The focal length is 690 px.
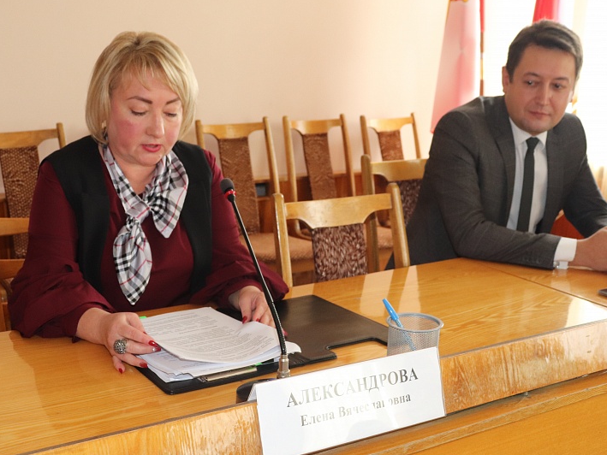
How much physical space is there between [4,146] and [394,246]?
79.7 inches

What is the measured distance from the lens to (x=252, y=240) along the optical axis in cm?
345

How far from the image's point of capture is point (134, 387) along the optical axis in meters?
1.14

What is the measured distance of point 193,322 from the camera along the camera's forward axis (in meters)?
1.43

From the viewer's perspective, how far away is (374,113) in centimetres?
434

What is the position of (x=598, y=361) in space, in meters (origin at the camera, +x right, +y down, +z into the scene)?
(0.50, 0.23, 1.17)

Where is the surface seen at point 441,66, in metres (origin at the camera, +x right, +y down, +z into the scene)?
(0.84, -0.99, 4.22)

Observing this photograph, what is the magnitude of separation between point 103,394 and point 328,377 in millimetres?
432

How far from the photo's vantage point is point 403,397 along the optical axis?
94cm

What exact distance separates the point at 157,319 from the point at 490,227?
3.53 feet

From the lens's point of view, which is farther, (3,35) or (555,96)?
(3,35)

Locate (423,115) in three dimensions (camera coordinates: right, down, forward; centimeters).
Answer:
(79, -74, 453)

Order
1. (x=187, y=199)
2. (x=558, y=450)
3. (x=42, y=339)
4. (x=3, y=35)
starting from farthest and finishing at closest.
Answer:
(x=3, y=35)
(x=187, y=199)
(x=42, y=339)
(x=558, y=450)

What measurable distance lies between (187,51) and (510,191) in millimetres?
2114

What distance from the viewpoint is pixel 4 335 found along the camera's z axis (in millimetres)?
1419

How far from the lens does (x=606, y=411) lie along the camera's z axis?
1.21 metres

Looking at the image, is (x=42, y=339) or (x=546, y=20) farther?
(x=546, y=20)

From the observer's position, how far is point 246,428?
862 mm

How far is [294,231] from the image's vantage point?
3709mm

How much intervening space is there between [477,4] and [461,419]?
361 cm

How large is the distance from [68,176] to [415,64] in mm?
3262

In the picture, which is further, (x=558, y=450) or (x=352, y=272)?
(x=352, y=272)

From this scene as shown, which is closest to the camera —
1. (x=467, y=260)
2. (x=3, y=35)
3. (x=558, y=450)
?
(x=558, y=450)
